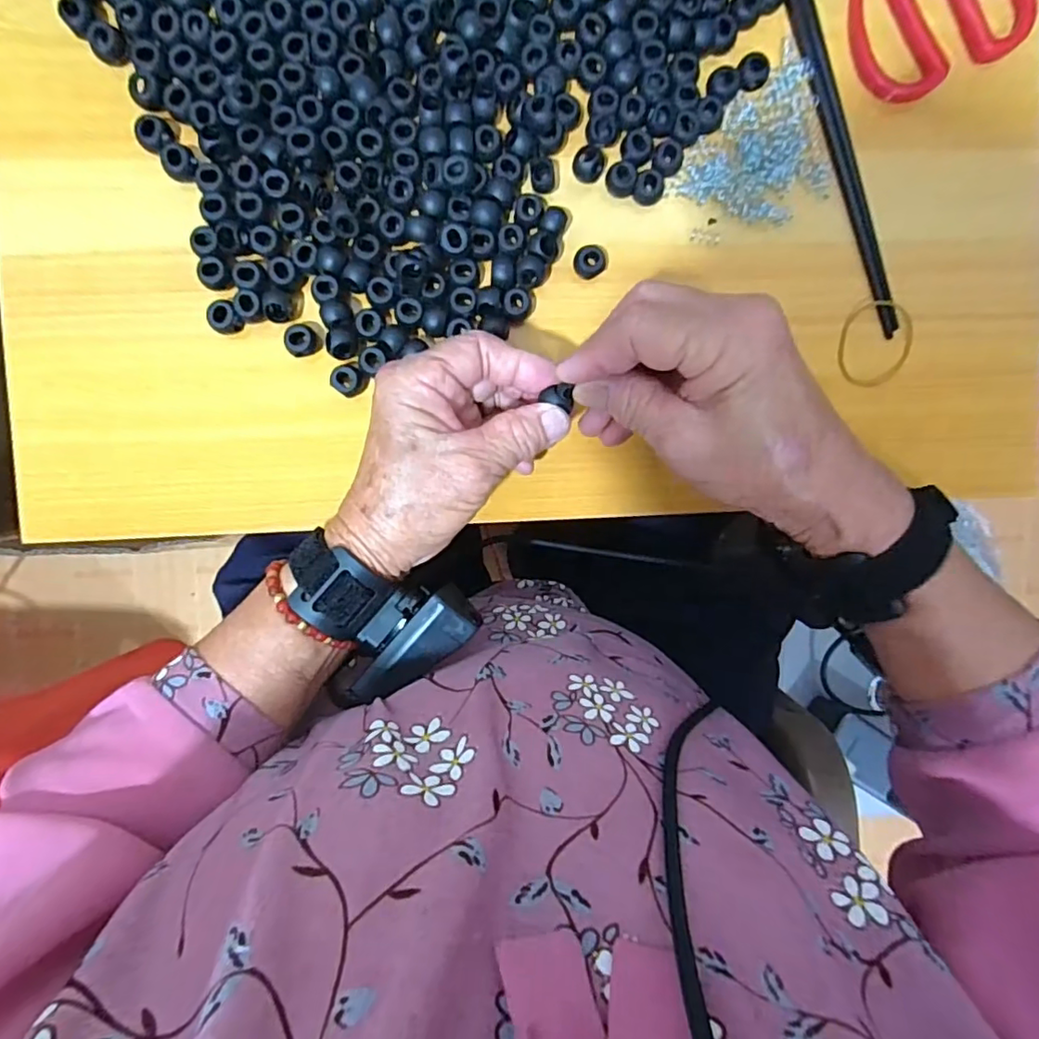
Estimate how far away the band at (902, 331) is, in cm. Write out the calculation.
Edge pixels: (875, 300), (875, 387)
Physical span ~ 5.2 cm
Apparent span = 387 - 300 = 87 px
Focal length ~ 570 px
Distance = focal length * physical span / apparent span = 570 * 5.2 / 87 = 34.1 cm
